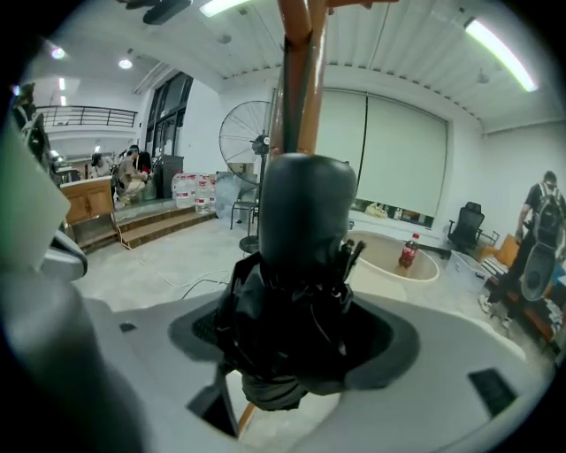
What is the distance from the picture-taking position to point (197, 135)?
2.471 m

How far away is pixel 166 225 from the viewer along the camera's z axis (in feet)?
4.696

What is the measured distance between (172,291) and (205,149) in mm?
3040

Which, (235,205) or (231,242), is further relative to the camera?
(235,205)

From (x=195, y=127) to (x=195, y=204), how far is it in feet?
7.148

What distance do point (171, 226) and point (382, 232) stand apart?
3231 mm

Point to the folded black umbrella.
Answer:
[296,291]

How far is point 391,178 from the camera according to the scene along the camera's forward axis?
1906mm

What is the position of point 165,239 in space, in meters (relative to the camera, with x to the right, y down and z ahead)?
(-1.472, 0.174, 1.283)

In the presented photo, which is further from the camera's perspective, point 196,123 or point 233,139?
point 196,123

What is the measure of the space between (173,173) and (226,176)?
4.692 feet

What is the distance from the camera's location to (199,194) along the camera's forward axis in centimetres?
197.5

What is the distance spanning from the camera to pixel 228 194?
1993 millimetres

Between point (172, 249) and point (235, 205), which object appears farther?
point (235, 205)

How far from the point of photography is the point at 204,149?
2.521 m

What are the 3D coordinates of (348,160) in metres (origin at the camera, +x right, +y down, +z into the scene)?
(1.068, -1.116, 2.056)

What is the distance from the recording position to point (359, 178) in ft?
6.827

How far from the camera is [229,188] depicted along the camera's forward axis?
196.3 centimetres
